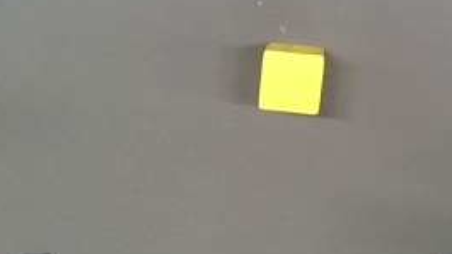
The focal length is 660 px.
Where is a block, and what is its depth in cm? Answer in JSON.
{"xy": [290, 79], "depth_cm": 53.5}
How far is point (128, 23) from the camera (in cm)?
58.1
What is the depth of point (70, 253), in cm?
61.0
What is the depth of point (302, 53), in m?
0.537
